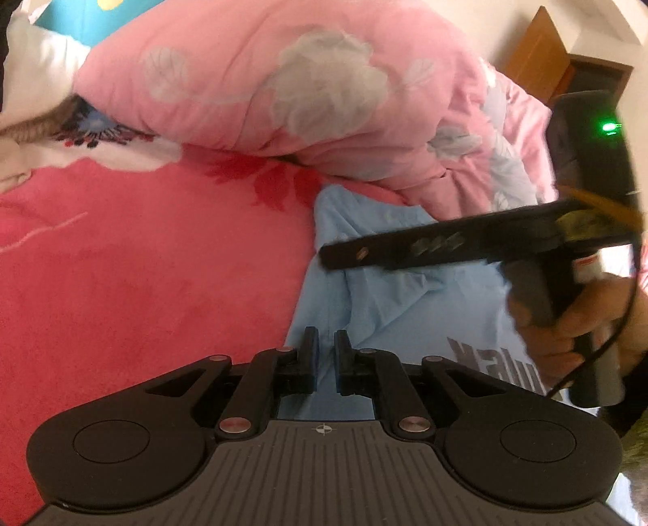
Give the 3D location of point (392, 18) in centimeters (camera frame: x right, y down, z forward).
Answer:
(5.9, -21.8, 19.7)

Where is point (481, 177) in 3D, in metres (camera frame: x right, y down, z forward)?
(0.207, -0.117, 0.351)

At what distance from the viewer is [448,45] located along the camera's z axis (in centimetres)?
21.9

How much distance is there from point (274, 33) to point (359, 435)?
0.25m

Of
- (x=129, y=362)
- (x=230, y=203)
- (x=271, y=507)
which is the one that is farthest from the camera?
(x=230, y=203)

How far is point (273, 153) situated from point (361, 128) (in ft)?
0.26

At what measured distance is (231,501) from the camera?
0.124 feet

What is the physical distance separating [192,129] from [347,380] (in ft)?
0.71

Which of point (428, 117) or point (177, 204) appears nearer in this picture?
point (177, 204)

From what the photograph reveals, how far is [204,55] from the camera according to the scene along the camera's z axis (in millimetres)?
170

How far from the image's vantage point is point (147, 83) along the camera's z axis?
17.2cm

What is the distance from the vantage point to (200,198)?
21.0cm

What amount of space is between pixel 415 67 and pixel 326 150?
114mm

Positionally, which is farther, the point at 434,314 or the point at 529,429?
the point at 434,314

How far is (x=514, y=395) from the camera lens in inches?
2.49

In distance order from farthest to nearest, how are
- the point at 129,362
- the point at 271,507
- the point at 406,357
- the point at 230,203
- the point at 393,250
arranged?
the point at 230,203
the point at 406,357
the point at 393,250
the point at 129,362
the point at 271,507

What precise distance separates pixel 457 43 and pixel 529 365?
33.0 centimetres

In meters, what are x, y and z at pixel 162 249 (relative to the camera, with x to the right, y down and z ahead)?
(-0.092, -0.010, 0.155)

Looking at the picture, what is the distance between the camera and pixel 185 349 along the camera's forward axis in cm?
11.7

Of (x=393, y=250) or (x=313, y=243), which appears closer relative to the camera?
(x=393, y=250)

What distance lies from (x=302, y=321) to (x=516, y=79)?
95.60 inches

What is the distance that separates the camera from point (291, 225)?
238mm

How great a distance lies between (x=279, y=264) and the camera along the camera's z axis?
0.20 meters
